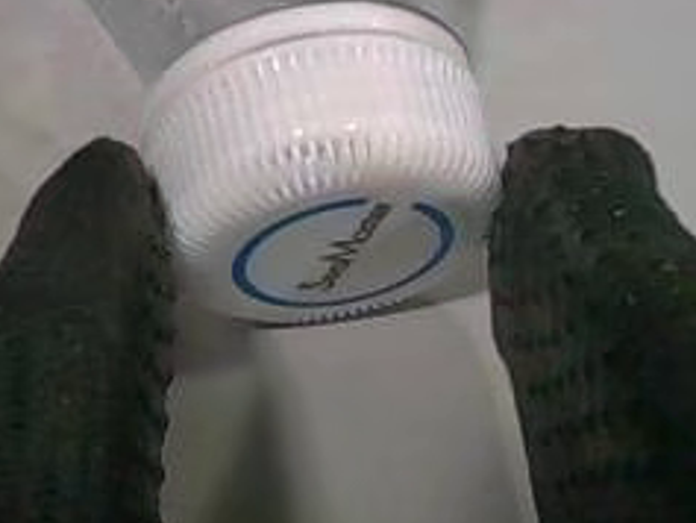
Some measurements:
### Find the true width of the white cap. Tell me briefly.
roughly 0.027 metres

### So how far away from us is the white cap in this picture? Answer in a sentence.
It's 0.090 metres away.

